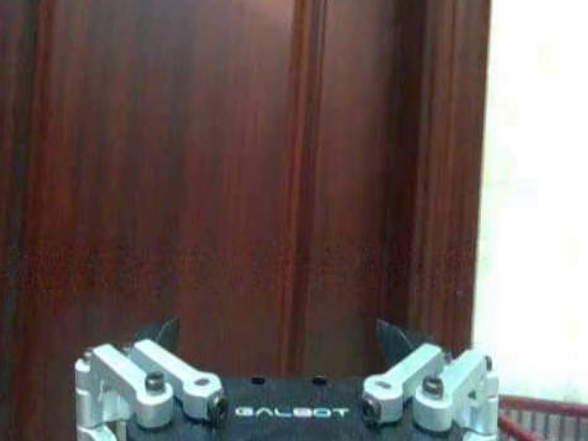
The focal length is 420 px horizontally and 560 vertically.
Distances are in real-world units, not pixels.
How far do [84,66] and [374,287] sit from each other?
501mm

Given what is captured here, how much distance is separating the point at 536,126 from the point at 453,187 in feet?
0.457

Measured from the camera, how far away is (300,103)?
0.624 meters

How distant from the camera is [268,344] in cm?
62.8

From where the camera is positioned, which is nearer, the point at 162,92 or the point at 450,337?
the point at 450,337

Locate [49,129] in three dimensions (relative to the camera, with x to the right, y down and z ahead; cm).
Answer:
(-36.3, -10.1, 57.8)

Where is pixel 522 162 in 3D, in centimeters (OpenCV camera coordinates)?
(29.8, -5.8, 56.3)

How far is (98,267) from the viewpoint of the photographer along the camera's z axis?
594mm

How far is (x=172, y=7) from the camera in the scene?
1.962 ft

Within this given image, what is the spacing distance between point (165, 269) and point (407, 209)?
0.352 m

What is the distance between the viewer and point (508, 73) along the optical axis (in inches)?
22.01

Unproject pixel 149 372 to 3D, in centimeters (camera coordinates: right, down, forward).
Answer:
(-5.0, 3.9, 14.0)

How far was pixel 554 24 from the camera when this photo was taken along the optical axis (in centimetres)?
56.7

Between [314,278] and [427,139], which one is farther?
[314,278]

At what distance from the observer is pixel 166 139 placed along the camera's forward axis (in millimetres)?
601

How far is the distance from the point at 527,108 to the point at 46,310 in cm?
70.5

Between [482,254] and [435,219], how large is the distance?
0.257 ft

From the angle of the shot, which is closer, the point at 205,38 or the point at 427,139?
the point at 427,139

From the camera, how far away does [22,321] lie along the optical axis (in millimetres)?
582

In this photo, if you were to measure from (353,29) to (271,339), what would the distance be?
0.376m

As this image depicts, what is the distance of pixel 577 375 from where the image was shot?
57.5 centimetres
